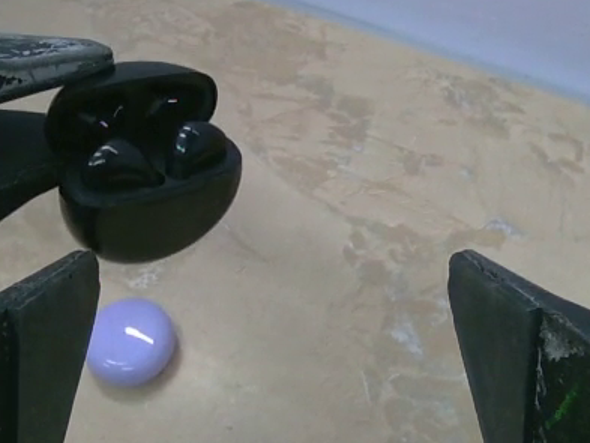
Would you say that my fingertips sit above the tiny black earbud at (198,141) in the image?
no

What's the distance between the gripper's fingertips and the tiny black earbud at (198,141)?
approx. 38 mm

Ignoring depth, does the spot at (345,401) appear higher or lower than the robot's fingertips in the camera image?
lower

